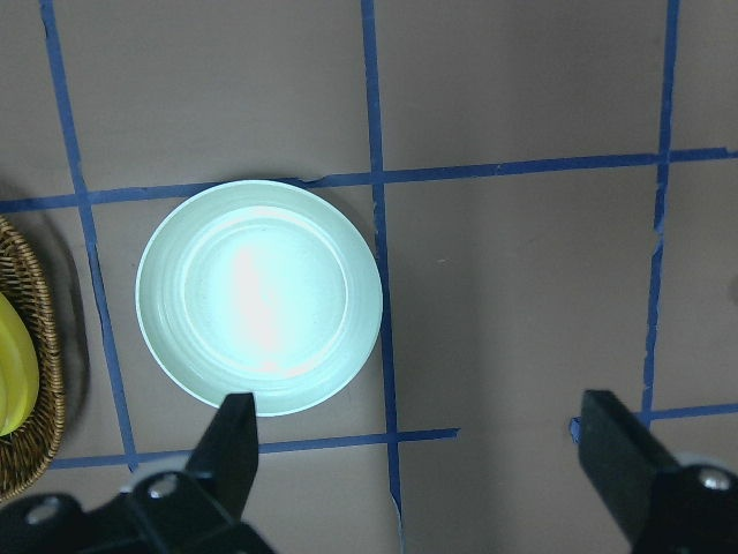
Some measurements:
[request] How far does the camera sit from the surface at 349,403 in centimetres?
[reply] Roughly 48.7cm.
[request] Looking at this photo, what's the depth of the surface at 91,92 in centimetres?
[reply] It's roughly 41.4cm from the lens.
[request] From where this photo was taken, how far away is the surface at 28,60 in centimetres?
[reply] The surface at 28,60 sits about 40.7cm away.
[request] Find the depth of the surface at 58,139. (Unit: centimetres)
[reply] Around 42.1cm.
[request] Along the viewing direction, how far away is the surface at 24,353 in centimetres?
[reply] Estimated at 42.5cm.
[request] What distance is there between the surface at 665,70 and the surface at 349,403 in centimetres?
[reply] Around 38.4cm, point to point.
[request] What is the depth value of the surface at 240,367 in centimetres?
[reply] Its depth is about 46.5cm.
